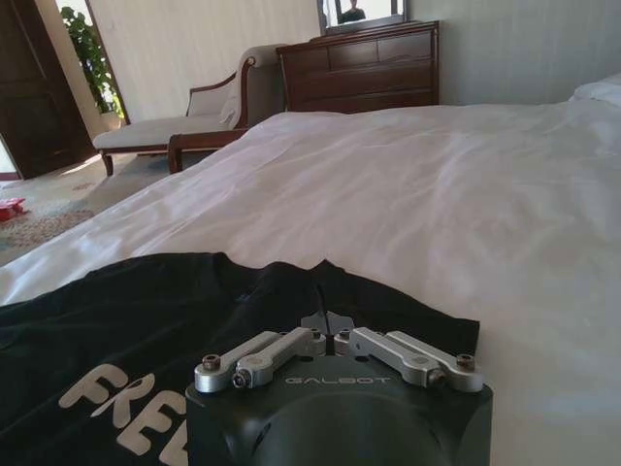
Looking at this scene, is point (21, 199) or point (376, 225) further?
point (21, 199)

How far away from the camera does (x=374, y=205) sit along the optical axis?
0.604 metres

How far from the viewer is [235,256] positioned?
1.720ft

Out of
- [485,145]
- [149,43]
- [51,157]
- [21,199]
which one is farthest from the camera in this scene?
[51,157]

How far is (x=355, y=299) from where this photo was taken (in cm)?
40.8

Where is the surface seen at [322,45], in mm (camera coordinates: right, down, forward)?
(121, -1370, 2710)

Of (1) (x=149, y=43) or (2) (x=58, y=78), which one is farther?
(2) (x=58, y=78)

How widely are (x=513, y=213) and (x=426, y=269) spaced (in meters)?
0.171

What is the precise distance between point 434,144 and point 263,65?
2.317 meters

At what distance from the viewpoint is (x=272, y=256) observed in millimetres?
510

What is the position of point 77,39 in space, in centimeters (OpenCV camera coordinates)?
(-269.9, -232.5, 444.2)

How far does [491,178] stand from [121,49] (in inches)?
169.46

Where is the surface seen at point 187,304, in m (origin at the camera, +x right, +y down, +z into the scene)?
(-0.135, 0.078, 0.434)

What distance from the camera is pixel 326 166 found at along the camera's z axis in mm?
817

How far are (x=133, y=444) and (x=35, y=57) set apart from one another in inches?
204.75

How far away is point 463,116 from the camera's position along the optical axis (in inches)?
43.44

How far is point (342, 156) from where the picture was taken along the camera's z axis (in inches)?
33.68

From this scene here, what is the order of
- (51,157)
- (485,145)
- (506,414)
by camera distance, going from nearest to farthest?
(506,414)
(485,145)
(51,157)

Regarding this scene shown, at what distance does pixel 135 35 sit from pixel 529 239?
4296 mm

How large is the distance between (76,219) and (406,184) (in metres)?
2.702

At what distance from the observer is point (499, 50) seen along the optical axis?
276.6 centimetres

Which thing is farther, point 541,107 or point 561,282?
point 541,107

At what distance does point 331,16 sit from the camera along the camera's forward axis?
3.017m
